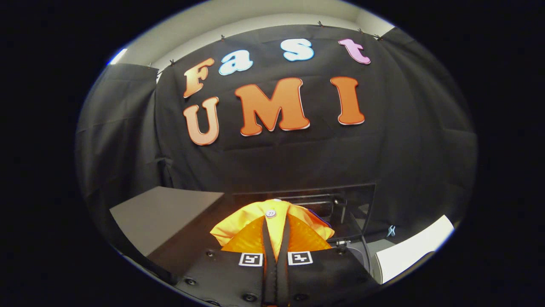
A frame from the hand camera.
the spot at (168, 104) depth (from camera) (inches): 31.8
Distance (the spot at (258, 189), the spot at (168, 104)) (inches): 42.0
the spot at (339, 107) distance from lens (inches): 24.4
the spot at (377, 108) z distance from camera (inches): 22.9
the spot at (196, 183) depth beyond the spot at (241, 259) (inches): 34.5
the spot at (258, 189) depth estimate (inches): 32.2
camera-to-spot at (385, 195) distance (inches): 27.0
